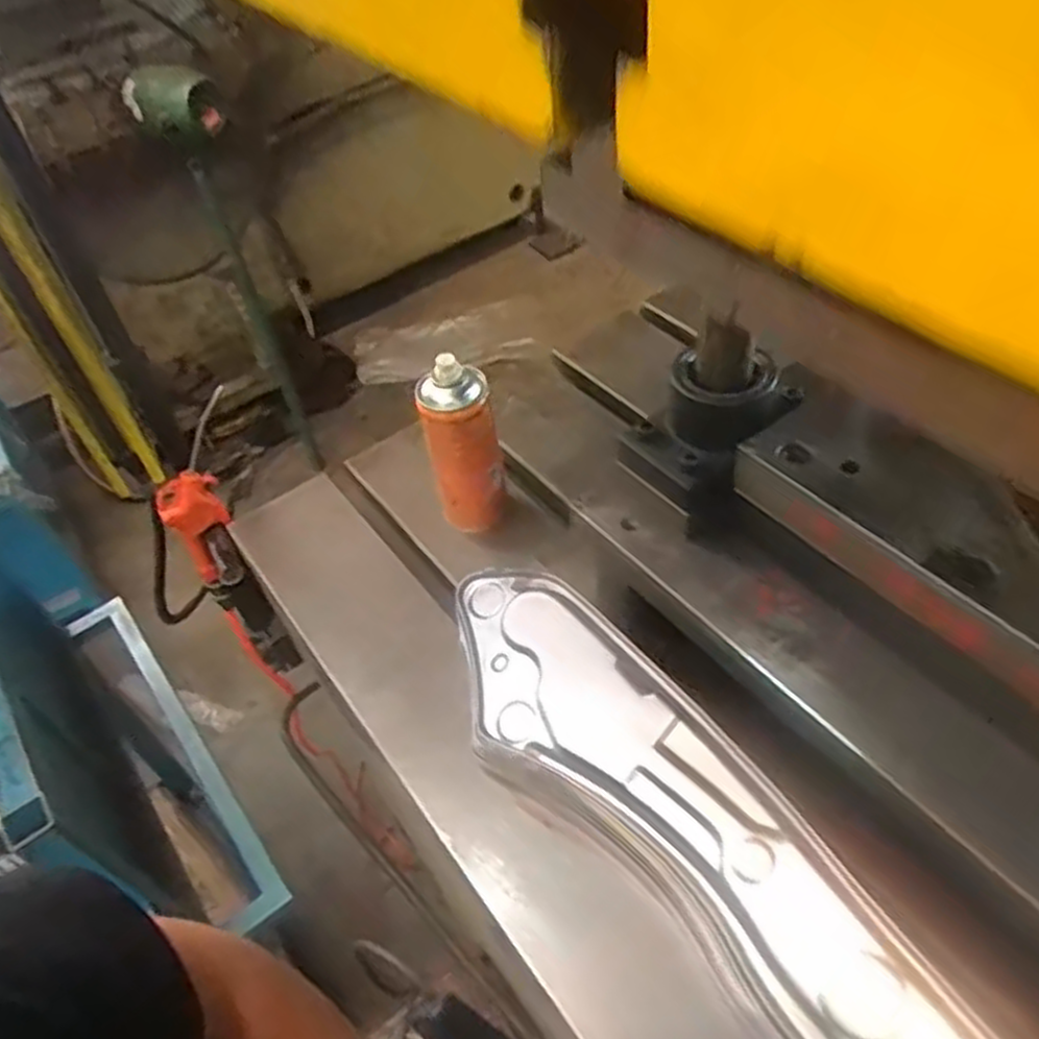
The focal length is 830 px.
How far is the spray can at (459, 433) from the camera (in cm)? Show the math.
Endpoints: (442, 353), (478, 534)
True size ≈ 17.1 cm
Size in pixels = √((478 - 442)² + (534 - 353)²) = 185 px
Depth = focal length · true size / size in pixels = 830 · 17.1 / 185 = 76.7 cm
